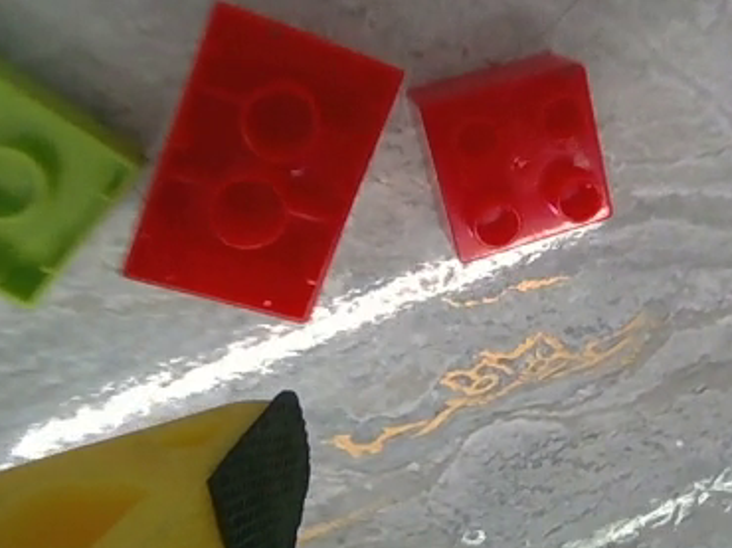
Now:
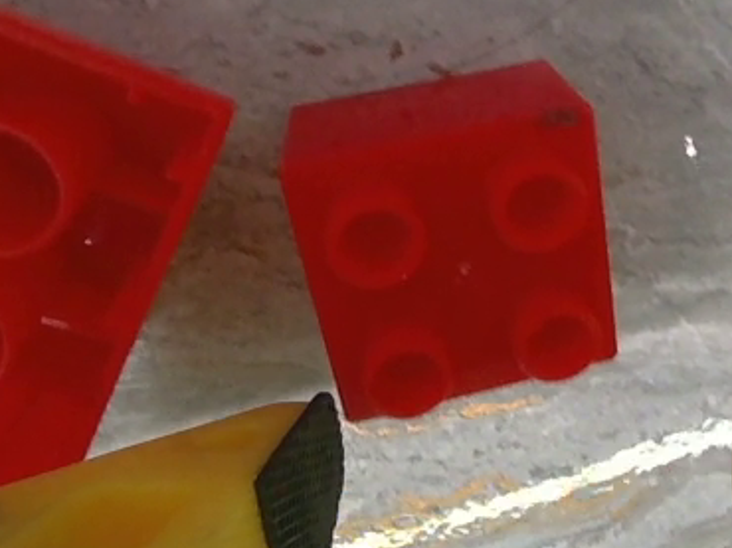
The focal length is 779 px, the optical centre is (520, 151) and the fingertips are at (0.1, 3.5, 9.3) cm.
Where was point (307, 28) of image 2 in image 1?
[414, 42]
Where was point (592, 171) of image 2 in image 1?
[588, 101]
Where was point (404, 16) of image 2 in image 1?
[468, 31]
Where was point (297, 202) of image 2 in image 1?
[430, 131]
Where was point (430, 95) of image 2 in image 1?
[489, 73]
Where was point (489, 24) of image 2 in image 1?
[516, 33]
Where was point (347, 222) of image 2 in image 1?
[459, 137]
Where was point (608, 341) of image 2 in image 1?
[609, 201]
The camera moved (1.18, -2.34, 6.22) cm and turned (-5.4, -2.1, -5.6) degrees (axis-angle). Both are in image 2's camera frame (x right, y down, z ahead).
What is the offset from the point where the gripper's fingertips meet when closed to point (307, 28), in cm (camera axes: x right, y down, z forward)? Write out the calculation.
Match in image 1: (414, 42)
Lens distortion: small
Without the rotation = (414, 42) rotated by (5.4, 2.1, 5.6) degrees = (456, -42)
Shift in x = 456 - 307 = 149 px
Pixels from centre = 456 - 520 = -64 px
Depth = (focal length × move right - pixels from centre × move ahead) / shift = (779 × 1.18 - (-64) × 6.22) / 149 = (919.22 - (-398.08)) / 149 = 1317.3 / 149 = 8.8 cm
Right of the camera = (x - centre x) × depth / focal length = (307 - 520) × 8.8 / 779 = -2.4 cm
Down from the camera = (y - centre y) × depth / focal length = (28 - 151) × 8.8 / 779 = -1.4 cm
From the fingertips = (right, down, depth) - fingertips = (-2.4, -1.4, 8.8) - (0.1, 3.5, 9.3) = (-2.5, -4.9, -0.5) cm
Between the fingers? no
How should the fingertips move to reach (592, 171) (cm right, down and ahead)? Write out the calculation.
Match in image 1: (588, 101)
Lens distortion: small
Without the rotation = (588, 101) rotated by (5.4, 2.1, 5.6) degrees = (626, 35)
Shift in y = 35 - 171 = -136 px
Pixels from centre = 35 - 151 = -116 px
Depth = (focal length × move down - pixels from centre × move ahead) / shift = (779 × (-2.34) - (-116) × 6.22) / (-136) = (-1822.86 - (-721.52)) / (-136) = -1101.34 / (-136) = 8.1 cm
Right of the camera = (x - centre x) × depth / focal length = (592 - 520) × 8.1 / 779 = 0.7 cm
Down from the camera = (y - centre y) × depth / focal length = (171 - 151) × 8.1 / 779 = 0.2 cm
From the fingertips = (right, down, depth) - fingertips = (0.7, 0.2, 8.1) - (0.1, 3.5, 9.3) = (0.6, -3.3, -1.2) cm
Between the fingers? no
